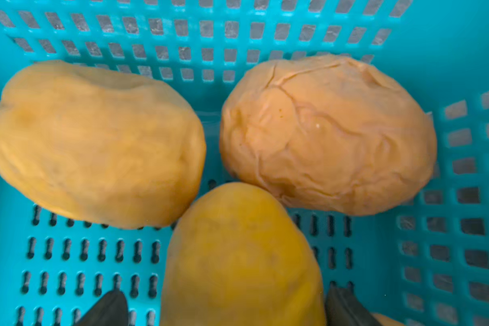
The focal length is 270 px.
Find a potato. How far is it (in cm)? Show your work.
Location: (328, 137)
Edge pixels: (222, 119), (436, 147)
Size in pixels = √((436 − 222)² + (147 − 119)²) = 216 px
True size ≈ 8.4 cm
Distance from the camera = focal length × true size / size in pixels = 270 × 8.4 / 216 = 10.5 cm
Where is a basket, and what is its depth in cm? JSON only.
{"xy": [473, 0], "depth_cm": 8.9}
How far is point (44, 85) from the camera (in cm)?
9.2
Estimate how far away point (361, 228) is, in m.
0.139
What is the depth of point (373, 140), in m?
0.096
